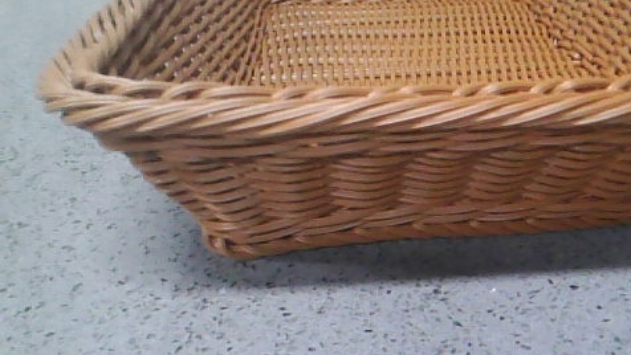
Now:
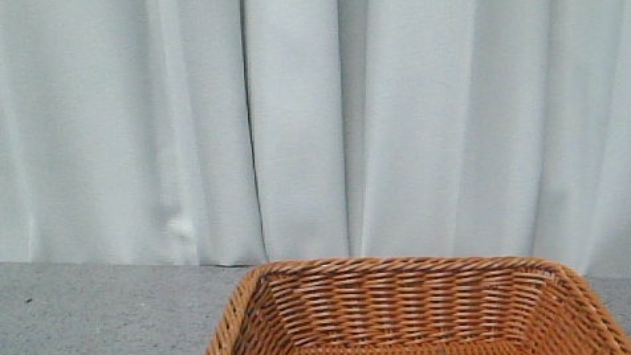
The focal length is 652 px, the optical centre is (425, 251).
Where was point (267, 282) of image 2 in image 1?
out of view
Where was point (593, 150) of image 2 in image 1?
out of view
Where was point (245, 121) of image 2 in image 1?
out of view
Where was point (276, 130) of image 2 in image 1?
out of view
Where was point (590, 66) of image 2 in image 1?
out of view
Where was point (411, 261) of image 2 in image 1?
out of view
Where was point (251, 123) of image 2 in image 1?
out of view
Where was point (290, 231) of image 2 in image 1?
out of view
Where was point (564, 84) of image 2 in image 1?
out of view
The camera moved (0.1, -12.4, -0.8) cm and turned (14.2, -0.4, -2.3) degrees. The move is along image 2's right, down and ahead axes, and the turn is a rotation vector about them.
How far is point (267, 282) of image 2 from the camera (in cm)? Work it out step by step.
Match in image 1: out of view, so can't triangulate
Depth by eye ~ 46.3 cm
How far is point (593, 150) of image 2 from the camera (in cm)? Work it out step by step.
Match in image 1: out of view, so can't triangulate
Depth by eye ~ 61.8 cm
